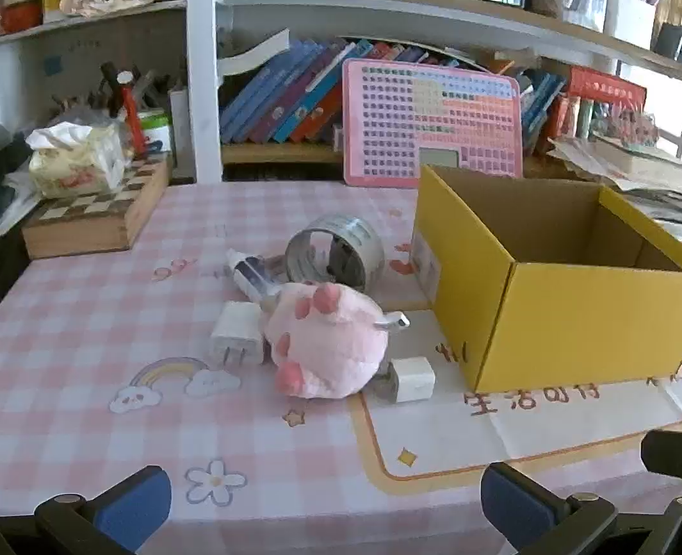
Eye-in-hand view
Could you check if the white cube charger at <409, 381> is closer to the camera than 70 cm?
Yes
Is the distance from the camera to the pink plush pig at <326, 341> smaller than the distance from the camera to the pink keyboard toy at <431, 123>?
Yes
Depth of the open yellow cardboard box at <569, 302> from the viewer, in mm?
~318 mm
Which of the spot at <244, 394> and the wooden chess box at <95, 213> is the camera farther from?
The wooden chess box at <95, 213>
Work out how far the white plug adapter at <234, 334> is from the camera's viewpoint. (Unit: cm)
~36.1 cm
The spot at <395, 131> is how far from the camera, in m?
~0.747 m
